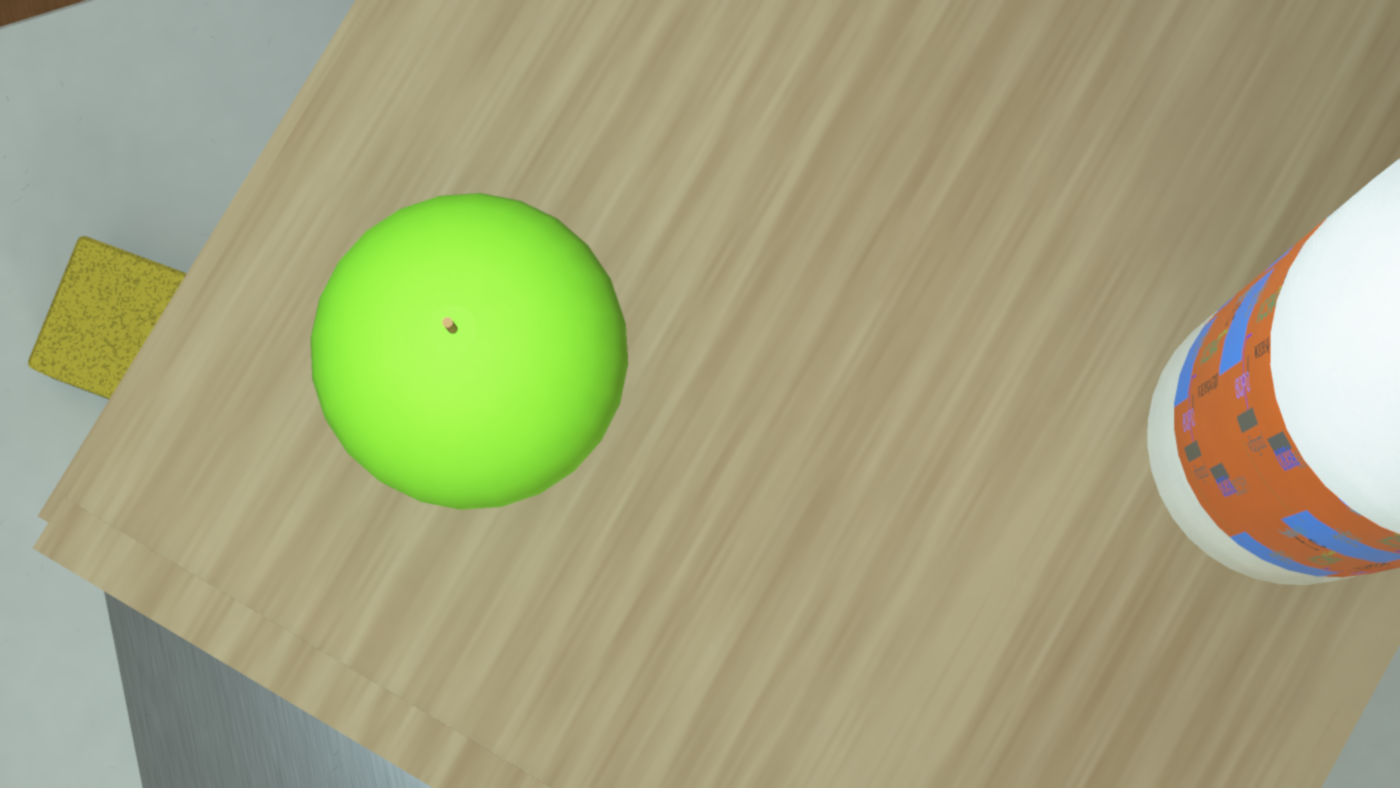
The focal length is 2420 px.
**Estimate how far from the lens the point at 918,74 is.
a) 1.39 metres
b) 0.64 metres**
b

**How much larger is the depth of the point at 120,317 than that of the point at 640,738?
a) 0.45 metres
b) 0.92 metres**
a

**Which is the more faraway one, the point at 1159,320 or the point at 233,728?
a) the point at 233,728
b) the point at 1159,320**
a

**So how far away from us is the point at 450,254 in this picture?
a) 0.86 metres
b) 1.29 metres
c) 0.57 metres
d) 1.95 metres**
c

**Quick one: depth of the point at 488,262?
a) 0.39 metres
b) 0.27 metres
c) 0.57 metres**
c

